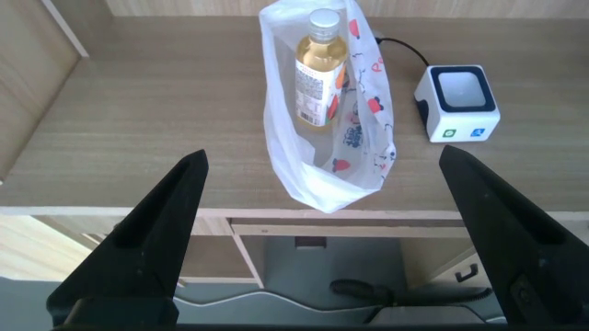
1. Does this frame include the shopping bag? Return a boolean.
true
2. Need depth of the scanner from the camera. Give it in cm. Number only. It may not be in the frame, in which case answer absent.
45.6
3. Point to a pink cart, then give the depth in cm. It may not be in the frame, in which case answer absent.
absent
